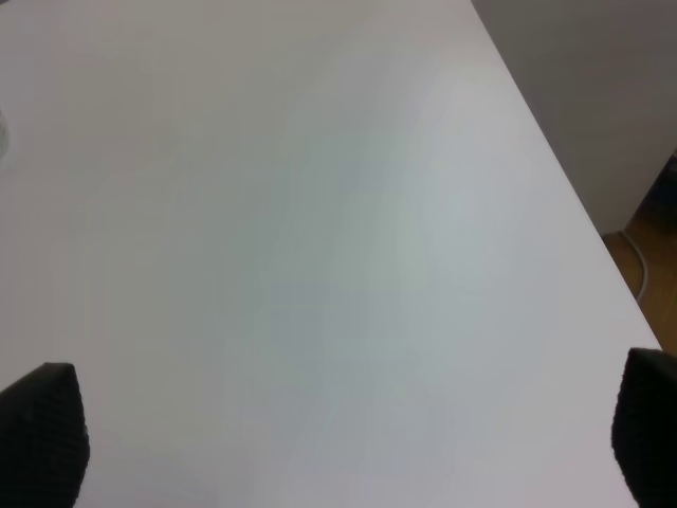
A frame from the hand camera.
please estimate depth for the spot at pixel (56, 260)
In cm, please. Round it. 41 cm
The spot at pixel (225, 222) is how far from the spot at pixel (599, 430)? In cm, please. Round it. 26 cm
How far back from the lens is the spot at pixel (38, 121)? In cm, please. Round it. 49 cm
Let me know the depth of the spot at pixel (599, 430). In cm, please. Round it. 36 cm
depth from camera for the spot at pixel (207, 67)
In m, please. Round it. 0.54 m
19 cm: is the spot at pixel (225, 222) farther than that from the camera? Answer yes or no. yes
